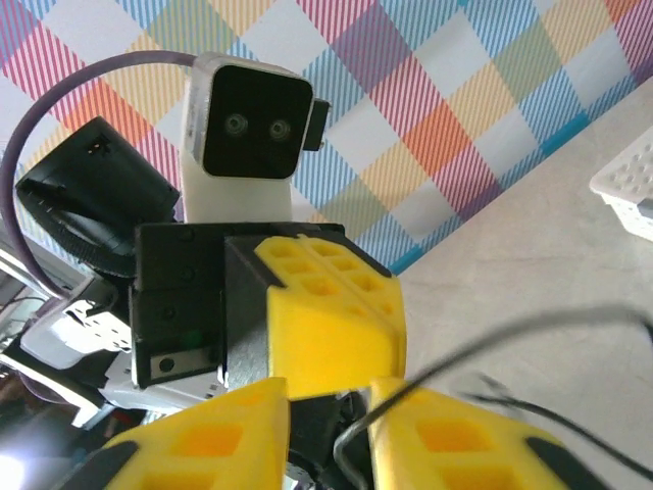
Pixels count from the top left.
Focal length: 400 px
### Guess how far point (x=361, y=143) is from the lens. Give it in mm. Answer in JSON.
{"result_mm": 622}

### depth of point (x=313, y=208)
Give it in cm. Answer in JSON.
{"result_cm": 65.8}

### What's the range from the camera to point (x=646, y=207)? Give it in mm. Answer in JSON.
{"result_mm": 348}

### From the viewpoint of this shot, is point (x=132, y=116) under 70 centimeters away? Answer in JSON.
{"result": true}

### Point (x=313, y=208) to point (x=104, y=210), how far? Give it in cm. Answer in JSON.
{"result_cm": 47.1}

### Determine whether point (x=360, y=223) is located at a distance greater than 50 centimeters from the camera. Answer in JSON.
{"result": true}

